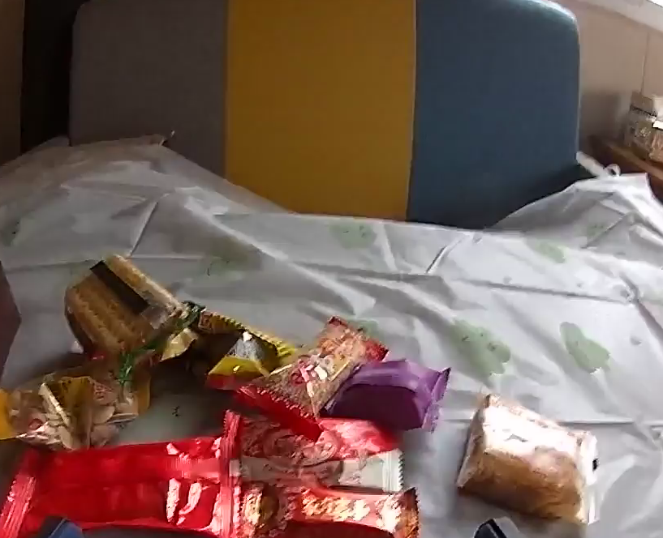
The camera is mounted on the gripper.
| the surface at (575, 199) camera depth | 89.3 centimeters |
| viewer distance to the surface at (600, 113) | 127.0 centimeters |
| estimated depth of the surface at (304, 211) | 104.3 centimeters |
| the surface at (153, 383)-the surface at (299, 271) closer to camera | the surface at (153, 383) |
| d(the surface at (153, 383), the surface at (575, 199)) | 87.4 centimeters |
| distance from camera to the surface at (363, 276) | 42.1 centimeters |
